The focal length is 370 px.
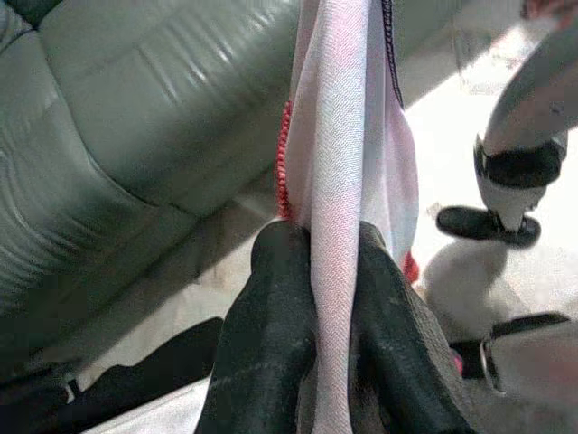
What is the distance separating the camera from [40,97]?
0.631m

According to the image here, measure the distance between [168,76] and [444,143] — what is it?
0.574 meters

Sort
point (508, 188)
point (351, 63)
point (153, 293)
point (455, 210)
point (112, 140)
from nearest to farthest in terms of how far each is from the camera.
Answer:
point (351, 63) → point (508, 188) → point (112, 140) → point (455, 210) → point (153, 293)

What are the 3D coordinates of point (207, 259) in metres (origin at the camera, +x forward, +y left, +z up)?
(0.866, 0.202, -0.103)

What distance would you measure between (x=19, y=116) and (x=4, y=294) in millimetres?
300

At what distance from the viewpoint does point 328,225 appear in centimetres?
6.3

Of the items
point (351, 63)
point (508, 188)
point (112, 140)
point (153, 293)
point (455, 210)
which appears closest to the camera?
point (351, 63)

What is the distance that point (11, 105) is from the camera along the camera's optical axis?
0.643m

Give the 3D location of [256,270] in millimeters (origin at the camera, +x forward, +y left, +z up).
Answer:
(68, 7, -10)

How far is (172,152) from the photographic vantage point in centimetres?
56.4

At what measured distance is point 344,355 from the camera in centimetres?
6.1

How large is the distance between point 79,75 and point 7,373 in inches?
26.46

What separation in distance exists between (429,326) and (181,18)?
25.72 inches

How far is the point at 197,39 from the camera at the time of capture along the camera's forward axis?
552 mm

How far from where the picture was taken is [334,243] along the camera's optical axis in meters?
0.063

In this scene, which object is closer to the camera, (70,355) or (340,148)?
(340,148)

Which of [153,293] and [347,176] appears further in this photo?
[153,293]

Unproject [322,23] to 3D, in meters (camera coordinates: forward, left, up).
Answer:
(0.064, -0.005, 0.034)

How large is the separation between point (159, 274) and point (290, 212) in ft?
2.833

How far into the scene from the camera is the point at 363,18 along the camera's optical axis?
63mm

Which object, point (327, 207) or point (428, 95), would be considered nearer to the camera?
point (327, 207)

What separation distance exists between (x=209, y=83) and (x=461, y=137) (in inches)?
21.47

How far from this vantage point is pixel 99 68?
61.4cm
